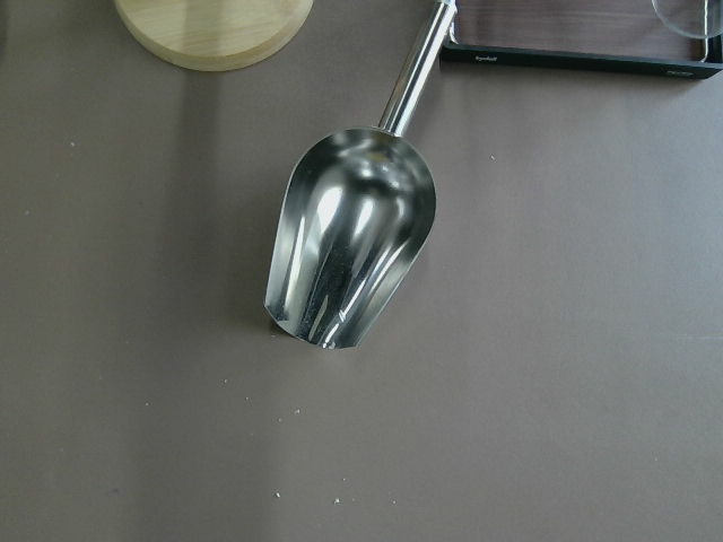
Looking at this photo, what's the depth of the shiny steel scoop at column 350, row 254 in cm? Number only.
34.6
Camera distance of the surface at column 376, row 20 in cm? Number only.
39.3
Depth to the surface at column 368, row 158, please. Give it in cm. Number only.
34.1
Let me know the depth of the surface at column 542, row 47. Give it in cm. Number only.
39.1
The surface at column 665, row 439 is how far from the camera in cm? Number only.
36.3
Between the surface at column 376, row 20 and the shiny steel scoop at column 350, row 254, what's the distance in cm? Number only.
18.4
